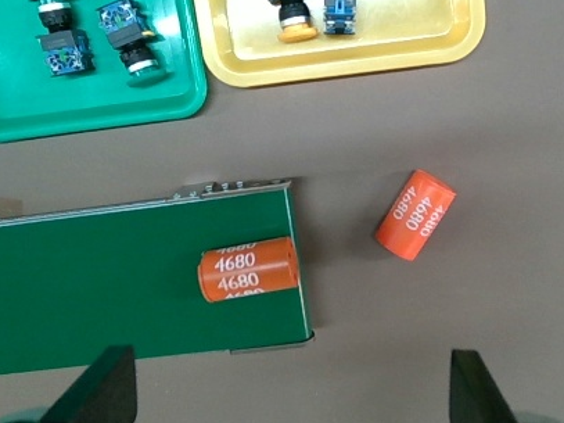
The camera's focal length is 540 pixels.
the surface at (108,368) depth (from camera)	0.142 m
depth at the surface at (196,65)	0.514 m
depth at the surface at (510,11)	0.483 m
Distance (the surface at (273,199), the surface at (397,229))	0.128 m
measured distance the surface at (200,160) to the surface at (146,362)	0.241 m
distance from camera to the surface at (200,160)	0.559 m
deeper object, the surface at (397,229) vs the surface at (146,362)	the surface at (146,362)
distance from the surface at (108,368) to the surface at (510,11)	0.488 m
